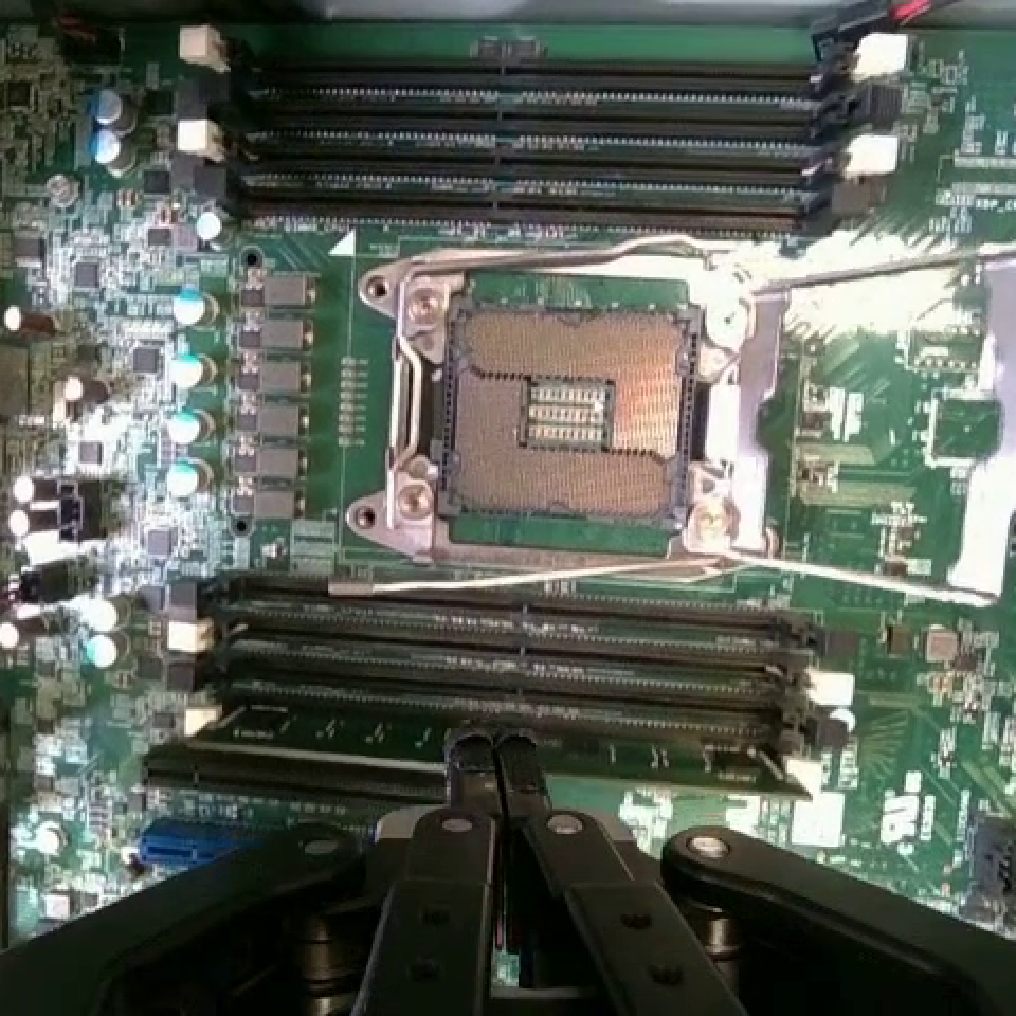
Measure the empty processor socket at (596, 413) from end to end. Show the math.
Real size ≈ 5.6 cm
Opposite edges: (450, 408), (691, 417)
Size in the image = sqrt((691 - 450)^2 + (417 - 408)^2) = 241 px
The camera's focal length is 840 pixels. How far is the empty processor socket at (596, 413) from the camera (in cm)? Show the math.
Depth = focal length * real size / size in the image = 840 * 5.6 / 241 = 19.5 cm
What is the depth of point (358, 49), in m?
0.197
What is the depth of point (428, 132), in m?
0.195
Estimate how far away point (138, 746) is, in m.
0.219
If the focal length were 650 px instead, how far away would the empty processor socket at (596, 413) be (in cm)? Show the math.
Depth = focal length * real size / size in the image = 650 * 5.6 / 241 = 15.1 cm
